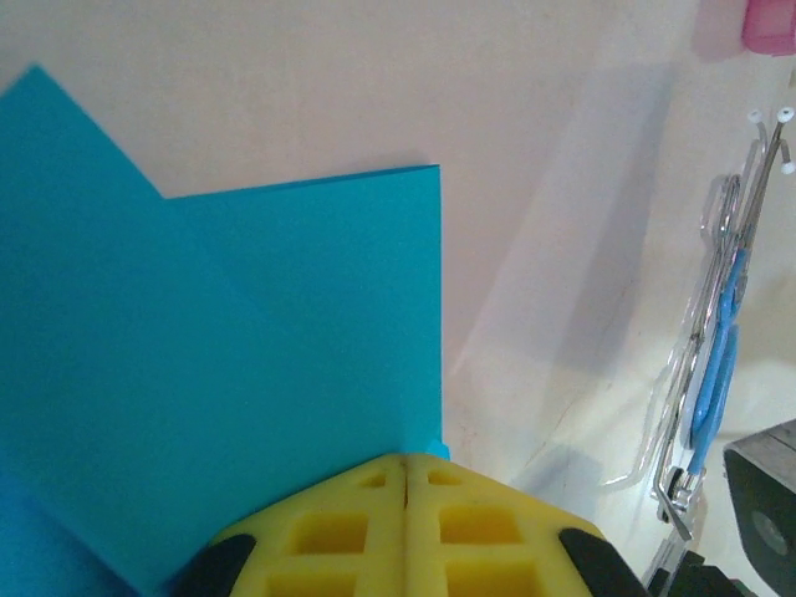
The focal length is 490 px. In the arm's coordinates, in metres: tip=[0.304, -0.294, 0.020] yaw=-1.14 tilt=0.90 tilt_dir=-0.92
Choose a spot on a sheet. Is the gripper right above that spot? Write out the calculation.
Sheet: at (249, 348)
Where the gripper would land: (392, 472)
Gap right in the image: about -0.029 m
Gap up in the image: about 0.035 m
Image right, in the arm's axes = (cos(yaw), sin(yaw)) = (cos(-1.14), sin(-1.14)) = (0.418, -0.909)
Image up, in the arm's axes = (-sin(yaw), cos(yaw)) = (0.909, 0.418)
Move = gap right * image right + gap up * image up = -0.029 * (0.418, -0.909) + 0.035 * (0.909, 0.418) = (0.020, 0.041) m
New position = tip + move = (0.304, -0.294) + (0.020, 0.041) = (0.324, -0.253) m
Length of the move = sqrt(0.020^2 + 0.041^2) = 0.046 m
Lined up (within 0.02 m)? 0.046 >= 0.02, so no
